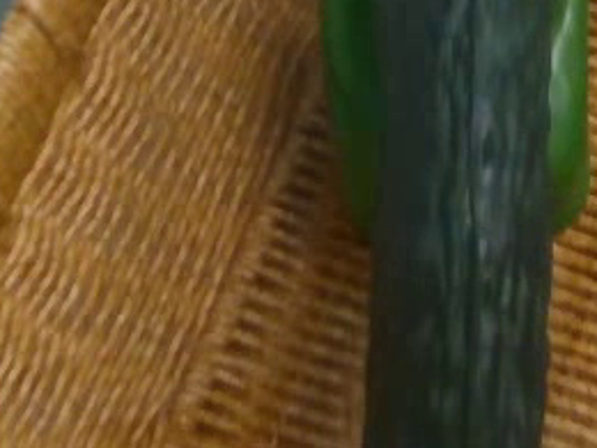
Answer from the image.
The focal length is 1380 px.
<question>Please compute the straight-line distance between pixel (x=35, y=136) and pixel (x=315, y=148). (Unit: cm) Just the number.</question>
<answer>7.5</answer>
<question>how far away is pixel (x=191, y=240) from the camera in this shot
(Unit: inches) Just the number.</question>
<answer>13.6</answer>
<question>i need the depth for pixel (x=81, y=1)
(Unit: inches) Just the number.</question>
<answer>12.7</answer>
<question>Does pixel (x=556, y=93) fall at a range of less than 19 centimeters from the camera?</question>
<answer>No</answer>
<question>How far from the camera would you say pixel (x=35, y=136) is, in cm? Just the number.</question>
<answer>31.6</answer>
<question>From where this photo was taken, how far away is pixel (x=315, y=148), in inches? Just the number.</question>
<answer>14.1</answer>
